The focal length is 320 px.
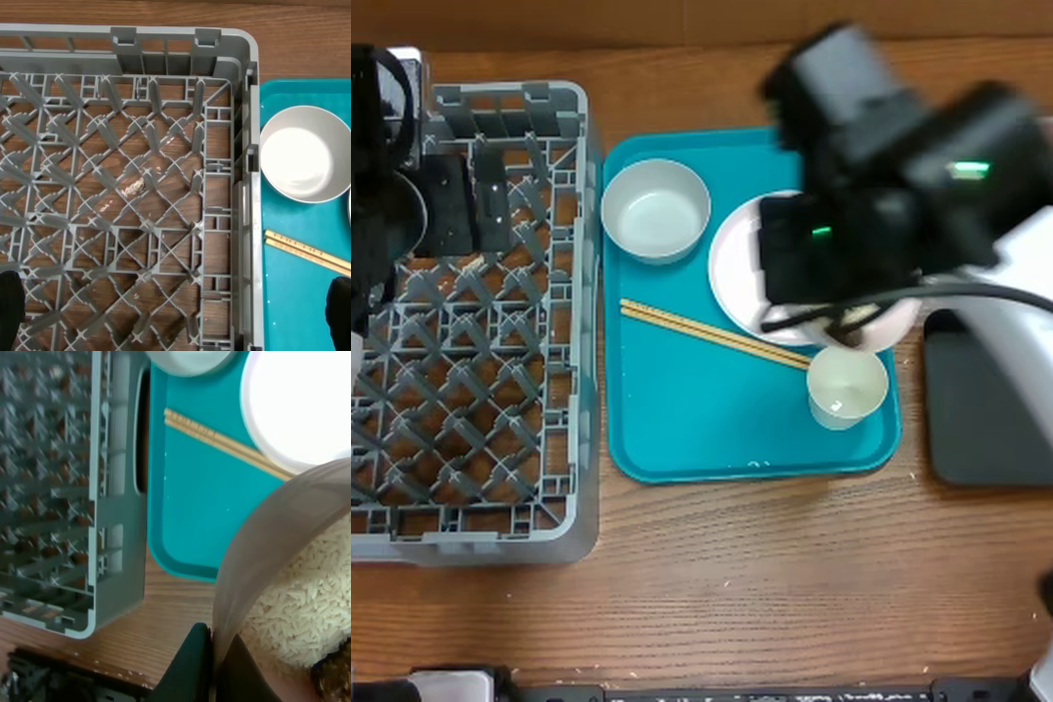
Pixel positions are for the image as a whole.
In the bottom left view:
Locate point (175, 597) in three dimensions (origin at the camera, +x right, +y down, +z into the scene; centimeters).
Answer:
(0.1, 9.7, 44.0)

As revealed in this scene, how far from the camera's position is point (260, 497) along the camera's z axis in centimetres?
36.6

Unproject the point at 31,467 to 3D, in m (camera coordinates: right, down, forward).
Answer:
(-0.203, -0.084, 0.477)

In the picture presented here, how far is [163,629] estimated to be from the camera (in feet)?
1.50

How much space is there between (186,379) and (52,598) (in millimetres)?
343

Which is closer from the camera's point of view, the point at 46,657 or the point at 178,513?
the point at 178,513

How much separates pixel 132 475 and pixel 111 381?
104mm

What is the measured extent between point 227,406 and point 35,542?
1.111ft

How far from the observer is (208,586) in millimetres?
416

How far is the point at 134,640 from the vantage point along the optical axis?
0.48 meters

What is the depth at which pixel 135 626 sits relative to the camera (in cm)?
47.4

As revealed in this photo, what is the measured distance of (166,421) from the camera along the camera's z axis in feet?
1.29

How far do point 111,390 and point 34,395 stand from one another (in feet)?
0.56

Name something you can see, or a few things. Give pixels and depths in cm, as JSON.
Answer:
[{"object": "teal tray", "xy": [186, 497], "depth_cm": 40.5}]

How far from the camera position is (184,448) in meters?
0.40

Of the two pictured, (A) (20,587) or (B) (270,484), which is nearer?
(B) (270,484)

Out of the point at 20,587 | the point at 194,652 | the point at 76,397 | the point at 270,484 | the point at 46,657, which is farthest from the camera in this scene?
the point at 46,657

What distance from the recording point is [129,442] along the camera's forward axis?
377 mm
